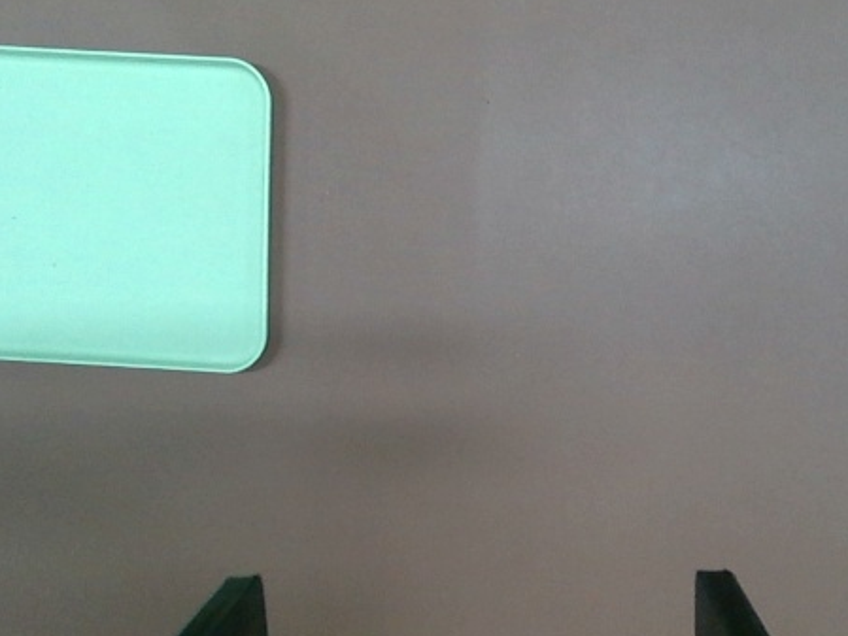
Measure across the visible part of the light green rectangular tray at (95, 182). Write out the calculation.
Real size ~ 26.5 cm
Edge pixels: (84, 362), (101, 53)
Apparent size = sqrt((101 - 84)**2 + (362 - 53)**2) = 309 px
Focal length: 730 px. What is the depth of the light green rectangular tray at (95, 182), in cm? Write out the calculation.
Depth = focal length * real size / apparent size = 730 * 26.5 / 309 = 62.6 cm
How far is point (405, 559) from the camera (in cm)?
65.3
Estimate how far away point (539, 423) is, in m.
0.638
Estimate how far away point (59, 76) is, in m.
0.613
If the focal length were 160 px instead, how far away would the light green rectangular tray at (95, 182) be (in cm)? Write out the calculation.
Depth = focal length * real size / apparent size = 160 * 26.5 / 309 = 13.7 cm
